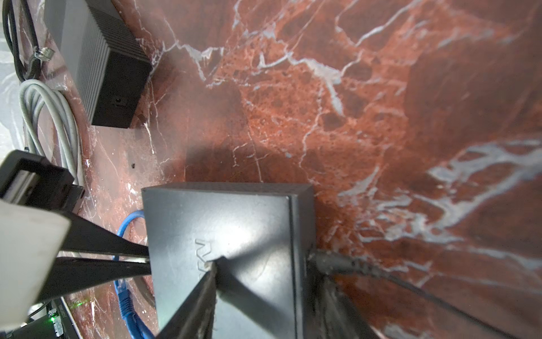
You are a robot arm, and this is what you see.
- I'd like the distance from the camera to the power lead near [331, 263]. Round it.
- 3 inches.
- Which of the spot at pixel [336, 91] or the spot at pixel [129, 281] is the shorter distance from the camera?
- The spot at pixel [336, 91].
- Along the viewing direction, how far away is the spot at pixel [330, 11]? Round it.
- 3 inches.
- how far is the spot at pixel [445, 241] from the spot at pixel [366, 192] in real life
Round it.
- 1 inch.
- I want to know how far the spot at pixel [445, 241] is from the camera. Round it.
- 3 inches.
